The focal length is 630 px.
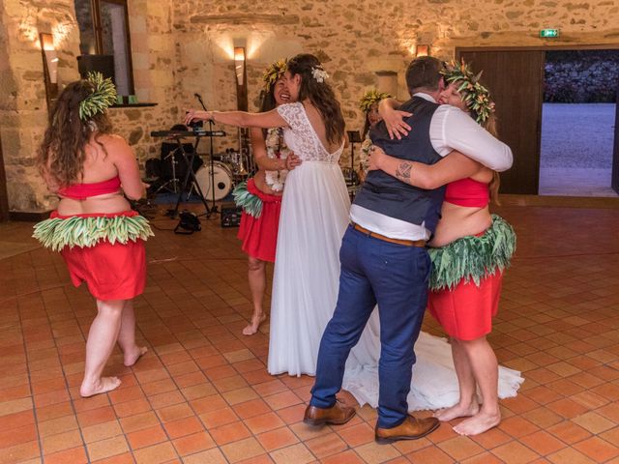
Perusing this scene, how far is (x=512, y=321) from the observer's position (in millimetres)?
4152

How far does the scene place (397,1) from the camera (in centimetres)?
945

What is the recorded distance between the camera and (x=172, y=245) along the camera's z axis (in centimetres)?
655

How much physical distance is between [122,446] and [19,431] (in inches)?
20.9

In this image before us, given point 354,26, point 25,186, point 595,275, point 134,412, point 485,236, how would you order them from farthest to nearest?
point 354,26 > point 25,186 > point 595,275 > point 134,412 > point 485,236

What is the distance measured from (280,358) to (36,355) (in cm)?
151

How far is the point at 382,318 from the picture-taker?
2.53 m

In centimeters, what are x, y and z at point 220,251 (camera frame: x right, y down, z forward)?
(-88, 20, 620)

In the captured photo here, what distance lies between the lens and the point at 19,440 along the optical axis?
2.80 meters

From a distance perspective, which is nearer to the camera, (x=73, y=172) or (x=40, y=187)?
(x=73, y=172)

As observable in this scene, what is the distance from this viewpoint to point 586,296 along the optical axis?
465 cm

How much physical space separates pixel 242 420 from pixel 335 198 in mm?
1213

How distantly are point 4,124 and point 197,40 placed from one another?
11.9 ft

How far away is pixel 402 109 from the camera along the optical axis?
8.02 ft

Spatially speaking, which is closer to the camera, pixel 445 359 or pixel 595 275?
pixel 445 359

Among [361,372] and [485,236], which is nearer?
[485,236]

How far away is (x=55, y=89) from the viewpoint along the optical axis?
7.59 metres

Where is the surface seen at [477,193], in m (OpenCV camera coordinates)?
(0.68, -0.15, 2.55)

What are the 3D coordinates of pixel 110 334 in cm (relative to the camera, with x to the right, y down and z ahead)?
(-101, 52, 320)

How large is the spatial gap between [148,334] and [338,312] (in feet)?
6.11

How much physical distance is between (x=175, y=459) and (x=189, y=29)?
868 cm

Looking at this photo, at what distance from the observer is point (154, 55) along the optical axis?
9805mm

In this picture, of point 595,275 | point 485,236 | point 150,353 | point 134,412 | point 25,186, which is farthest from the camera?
point 25,186
